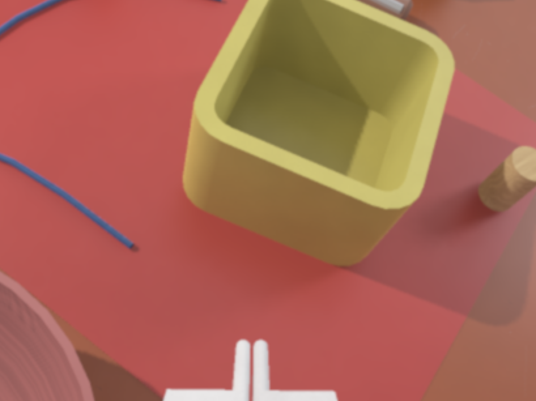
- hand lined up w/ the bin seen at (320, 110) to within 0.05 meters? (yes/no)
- No
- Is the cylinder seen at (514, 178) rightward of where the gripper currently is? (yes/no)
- Yes
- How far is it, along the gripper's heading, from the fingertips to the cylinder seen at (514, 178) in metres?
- 0.164 meters
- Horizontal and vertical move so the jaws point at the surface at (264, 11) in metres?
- Right by 0.006 meters / up by 0.106 meters
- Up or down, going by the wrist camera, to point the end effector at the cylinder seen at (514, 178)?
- Up
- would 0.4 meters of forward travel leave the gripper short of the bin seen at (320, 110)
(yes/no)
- No
